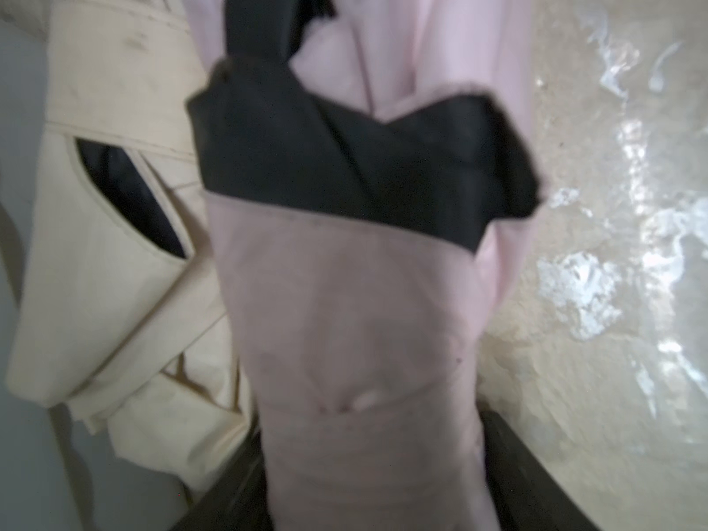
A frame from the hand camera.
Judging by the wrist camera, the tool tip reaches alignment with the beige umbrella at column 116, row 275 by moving up.
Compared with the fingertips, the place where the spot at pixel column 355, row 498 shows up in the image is lower.
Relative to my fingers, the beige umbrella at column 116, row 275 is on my left.
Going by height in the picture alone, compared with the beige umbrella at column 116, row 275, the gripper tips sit lower.
